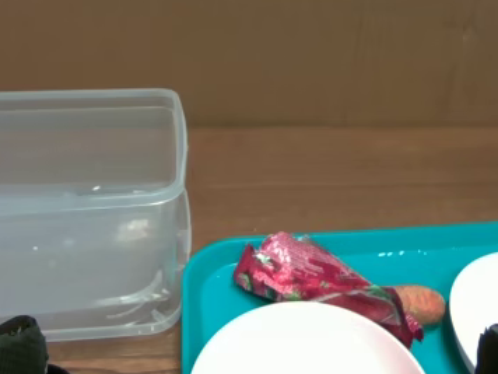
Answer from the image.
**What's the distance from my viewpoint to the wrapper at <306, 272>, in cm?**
32.0 cm

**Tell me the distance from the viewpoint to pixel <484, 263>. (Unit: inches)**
13.5 in

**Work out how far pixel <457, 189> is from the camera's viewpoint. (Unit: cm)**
48.7 cm

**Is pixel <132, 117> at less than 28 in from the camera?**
yes

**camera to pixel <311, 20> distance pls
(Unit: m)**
0.550 m

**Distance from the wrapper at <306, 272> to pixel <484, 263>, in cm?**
14.2 cm

